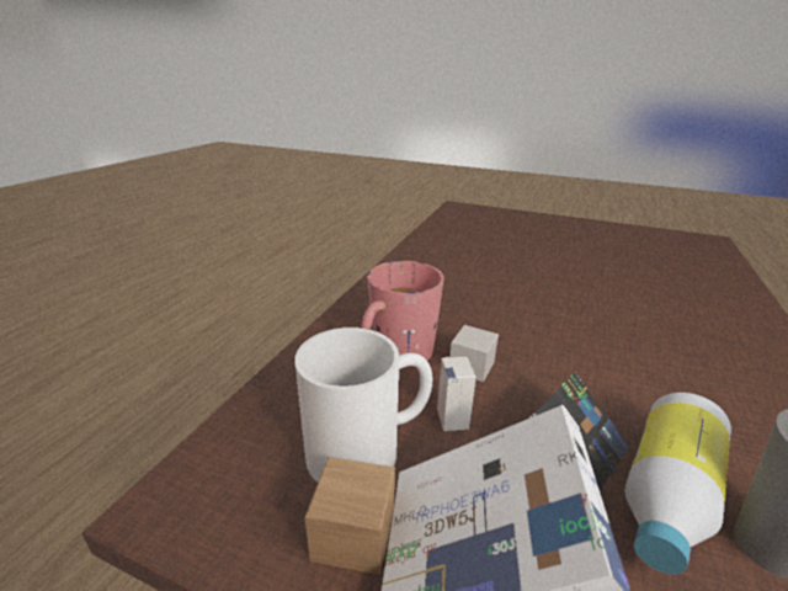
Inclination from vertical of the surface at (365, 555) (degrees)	0°
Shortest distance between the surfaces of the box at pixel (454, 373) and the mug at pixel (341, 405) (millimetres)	14 millimeters
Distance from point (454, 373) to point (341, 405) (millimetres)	121 millimeters
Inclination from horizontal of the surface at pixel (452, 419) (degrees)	90°
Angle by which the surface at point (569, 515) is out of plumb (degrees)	52°
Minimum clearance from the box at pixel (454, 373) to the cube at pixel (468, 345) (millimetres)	50 millimeters
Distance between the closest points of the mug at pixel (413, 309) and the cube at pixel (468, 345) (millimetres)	26 millimeters
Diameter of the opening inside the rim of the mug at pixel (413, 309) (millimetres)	79 millimeters
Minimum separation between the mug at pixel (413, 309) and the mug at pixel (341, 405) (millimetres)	66 millimeters
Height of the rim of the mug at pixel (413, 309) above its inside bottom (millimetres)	94 millimeters
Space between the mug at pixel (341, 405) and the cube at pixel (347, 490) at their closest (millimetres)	9 millimeters
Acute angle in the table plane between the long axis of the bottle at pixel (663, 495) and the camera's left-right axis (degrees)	53°
